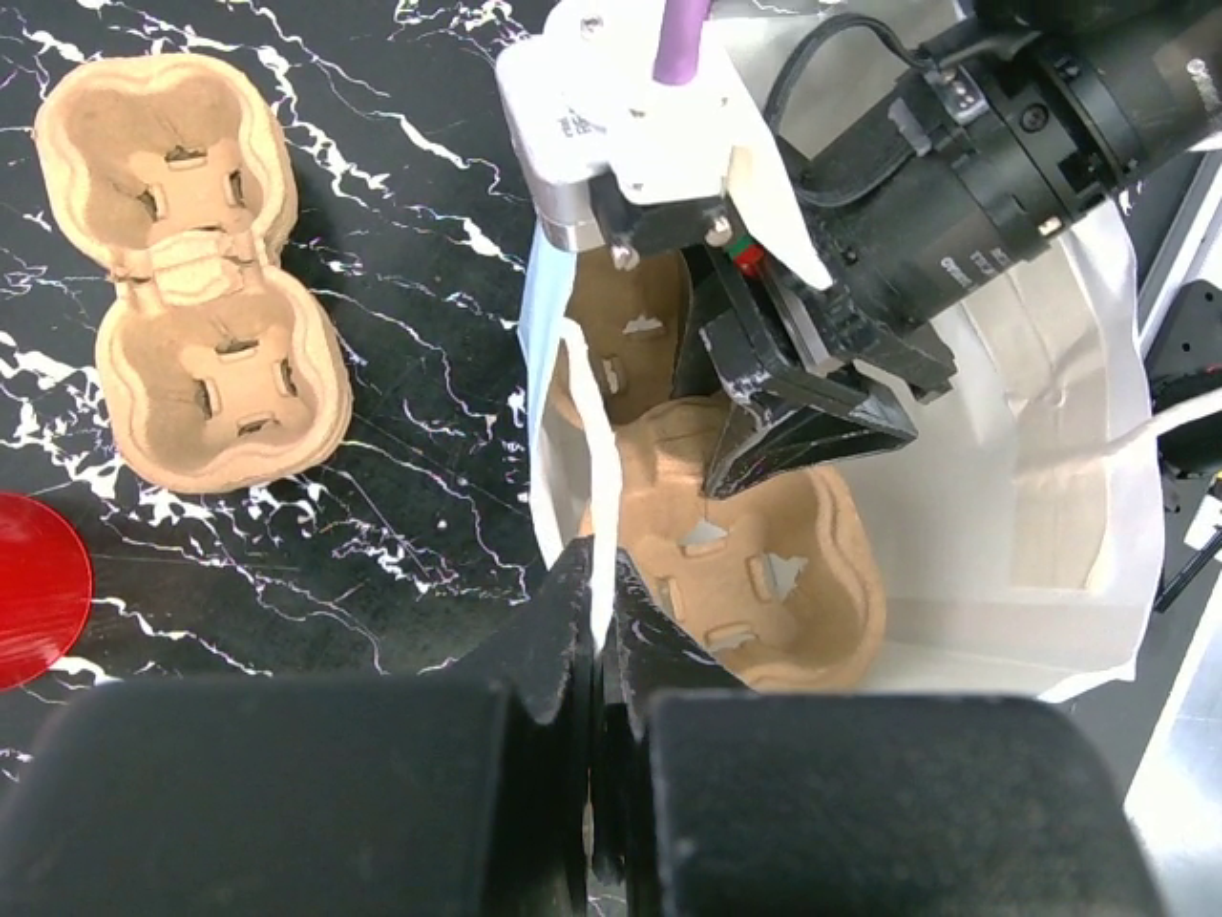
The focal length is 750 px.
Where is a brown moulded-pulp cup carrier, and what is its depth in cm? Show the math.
Location: (163, 153)
Opposite edges: (137, 58), (251, 484)
Apparent size = sqrt((251 - 137)^2 + (484 - 58)^2) = 441 px
True size: about 21.6 cm
Distance from the camera = focal length * true size / apparent size = 750 * 21.6 / 441 = 36.7 cm
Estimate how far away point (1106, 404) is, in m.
0.220
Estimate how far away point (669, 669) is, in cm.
8.5
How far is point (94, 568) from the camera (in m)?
0.403
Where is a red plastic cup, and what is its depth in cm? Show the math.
Location: (44, 562)
Opposite edges: (45, 507), (45, 671)
Apparent size = 671 - 507 = 164 px
True size: about 8.6 cm
Distance from the camera = focal length * true size / apparent size = 750 * 8.6 / 164 = 39.3 cm
